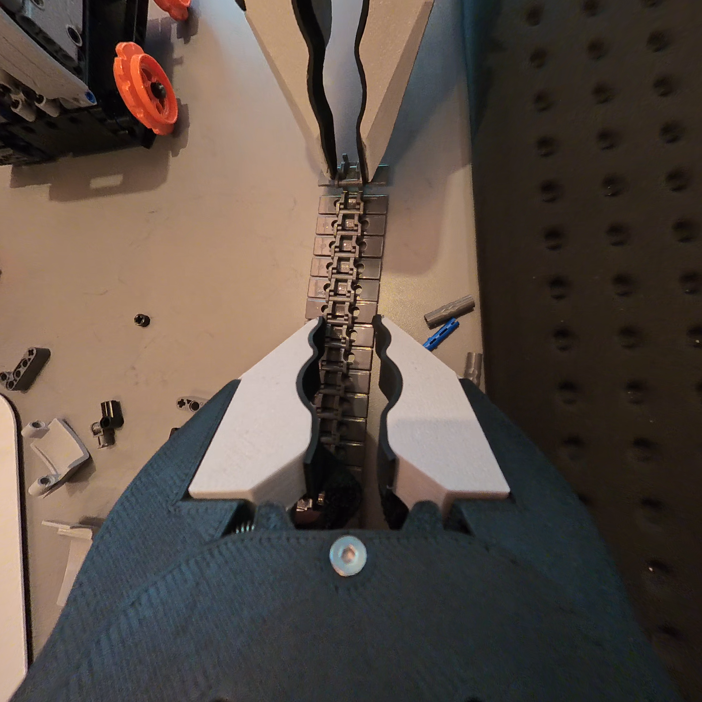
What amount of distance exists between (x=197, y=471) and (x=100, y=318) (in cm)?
17.9

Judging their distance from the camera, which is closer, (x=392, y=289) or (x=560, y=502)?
(x=560, y=502)

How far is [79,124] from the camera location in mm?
170

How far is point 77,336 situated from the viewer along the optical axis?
188 millimetres

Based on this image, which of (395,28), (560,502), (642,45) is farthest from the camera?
(642,45)

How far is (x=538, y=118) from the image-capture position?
0.133 meters

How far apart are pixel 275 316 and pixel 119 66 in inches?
5.94

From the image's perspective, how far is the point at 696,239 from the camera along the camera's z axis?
0.384 ft

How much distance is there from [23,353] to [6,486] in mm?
82

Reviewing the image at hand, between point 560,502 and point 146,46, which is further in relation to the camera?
point 146,46

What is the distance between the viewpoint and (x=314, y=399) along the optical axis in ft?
0.511

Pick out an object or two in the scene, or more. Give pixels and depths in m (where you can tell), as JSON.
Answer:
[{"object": "black-and-white brick vehicle", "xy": [45, 76], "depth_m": 0.138}, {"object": "dark studded panel", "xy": [588, 265], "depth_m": 0.123}, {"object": "blue pin", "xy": [442, 334], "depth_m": 0.146}, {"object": "grey tube", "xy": [450, 305], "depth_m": 0.145}, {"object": "dark grey toy track chain", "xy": [347, 246]}, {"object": "grey table", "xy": [190, 246], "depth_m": 0.181}]

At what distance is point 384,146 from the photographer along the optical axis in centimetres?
13.5

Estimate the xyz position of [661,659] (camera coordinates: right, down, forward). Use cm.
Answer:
(11.0, 10.9, 10.4)

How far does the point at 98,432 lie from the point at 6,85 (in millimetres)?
195

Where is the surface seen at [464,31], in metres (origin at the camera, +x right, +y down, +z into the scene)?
(0.062, -0.173, 0.160)

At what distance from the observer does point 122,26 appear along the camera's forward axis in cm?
17.6

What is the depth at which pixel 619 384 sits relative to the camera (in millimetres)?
116
